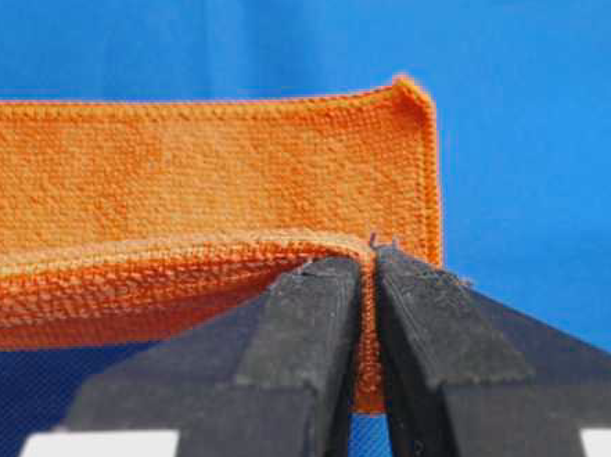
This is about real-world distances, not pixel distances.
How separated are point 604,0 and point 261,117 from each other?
131 mm

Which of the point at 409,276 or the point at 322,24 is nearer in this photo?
the point at 409,276

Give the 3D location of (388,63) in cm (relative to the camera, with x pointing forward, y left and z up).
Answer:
(27.4, -2.6, 5.1)

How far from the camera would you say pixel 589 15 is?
288 millimetres

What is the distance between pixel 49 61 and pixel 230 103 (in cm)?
6.2

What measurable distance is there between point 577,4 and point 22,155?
0.182 metres

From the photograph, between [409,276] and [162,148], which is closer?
[409,276]

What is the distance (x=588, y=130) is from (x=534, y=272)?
5.2cm

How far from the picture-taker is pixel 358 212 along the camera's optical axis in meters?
0.227

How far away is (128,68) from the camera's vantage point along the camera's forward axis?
0.266 meters

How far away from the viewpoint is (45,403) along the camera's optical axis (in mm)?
217

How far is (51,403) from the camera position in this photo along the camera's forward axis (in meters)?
0.217

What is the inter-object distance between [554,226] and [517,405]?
0.187 metres

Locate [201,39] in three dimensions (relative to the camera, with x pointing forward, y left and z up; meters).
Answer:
(0.272, 0.032, 0.058)

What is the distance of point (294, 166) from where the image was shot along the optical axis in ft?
0.768

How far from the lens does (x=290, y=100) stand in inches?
9.48

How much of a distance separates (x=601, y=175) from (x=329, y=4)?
0.330ft

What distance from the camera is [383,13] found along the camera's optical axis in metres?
0.282

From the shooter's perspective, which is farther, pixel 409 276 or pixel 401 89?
pixel 401 89

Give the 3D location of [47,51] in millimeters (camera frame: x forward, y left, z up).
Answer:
(266, 77, 53)

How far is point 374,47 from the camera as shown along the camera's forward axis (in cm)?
27.6
